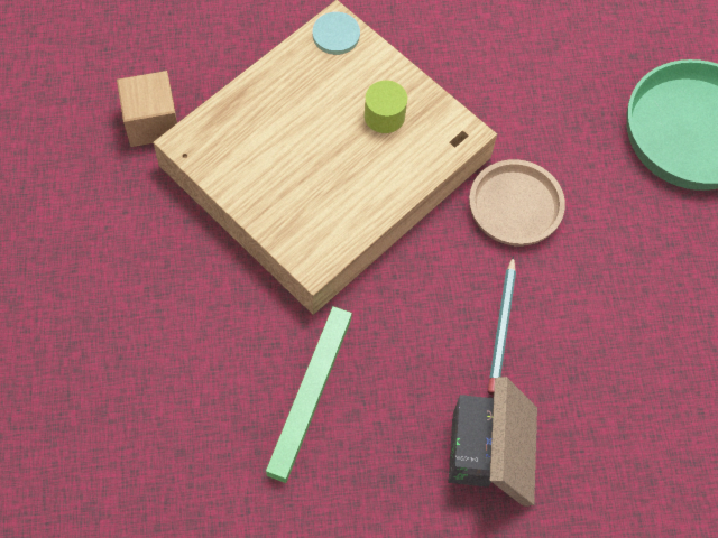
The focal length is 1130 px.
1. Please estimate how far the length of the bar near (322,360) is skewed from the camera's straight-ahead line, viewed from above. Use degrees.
16°
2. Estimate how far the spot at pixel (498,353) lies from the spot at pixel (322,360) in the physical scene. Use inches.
5.6 inches
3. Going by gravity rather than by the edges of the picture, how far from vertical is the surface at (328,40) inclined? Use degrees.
89°
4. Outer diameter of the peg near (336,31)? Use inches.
1.7 inches
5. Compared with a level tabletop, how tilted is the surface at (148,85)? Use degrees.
0°
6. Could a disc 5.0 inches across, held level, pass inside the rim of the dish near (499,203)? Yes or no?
no
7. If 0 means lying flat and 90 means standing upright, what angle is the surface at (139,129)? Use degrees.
90°
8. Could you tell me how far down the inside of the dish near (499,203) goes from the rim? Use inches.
0.4 inches
